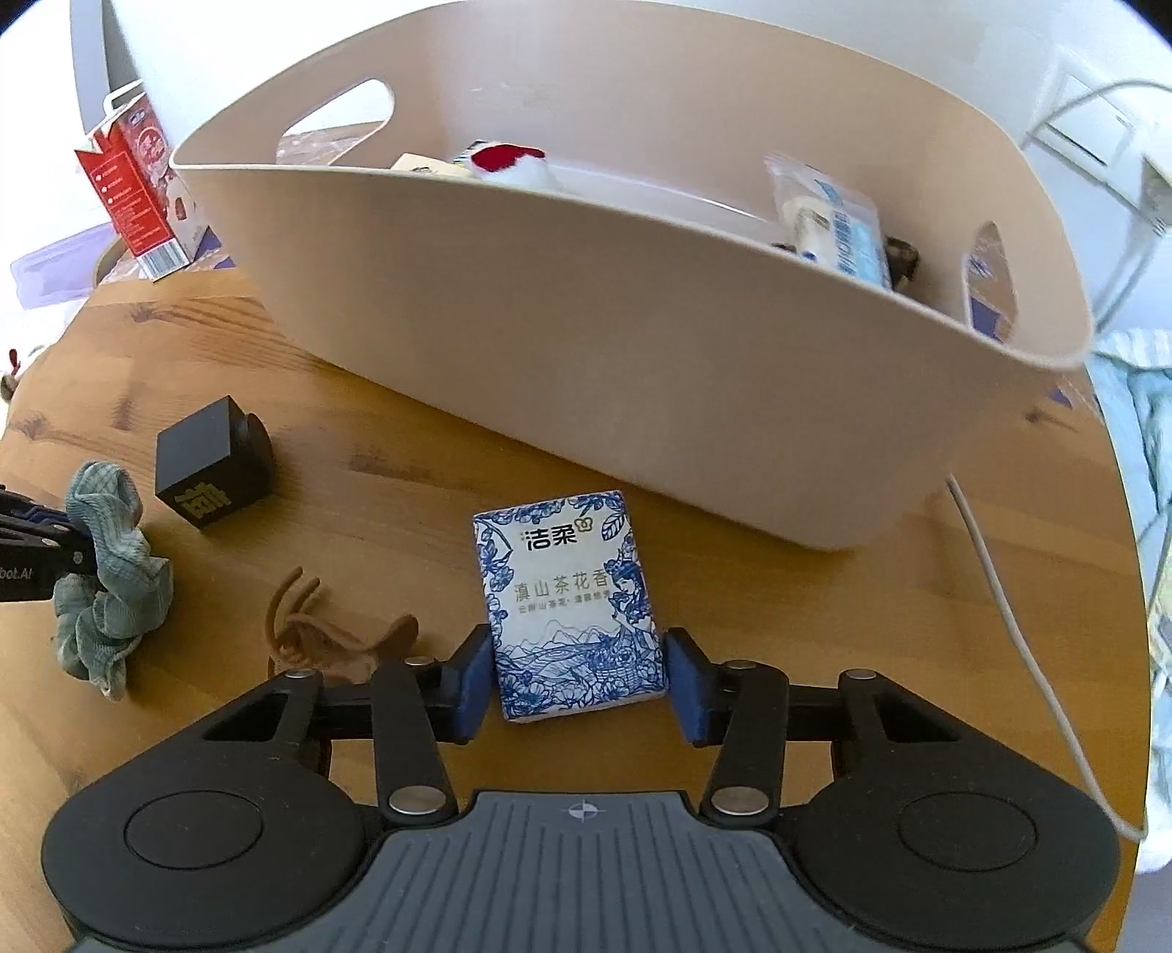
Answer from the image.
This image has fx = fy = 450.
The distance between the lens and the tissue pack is 13.0 cm.
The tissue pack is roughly 4.8 cm across.
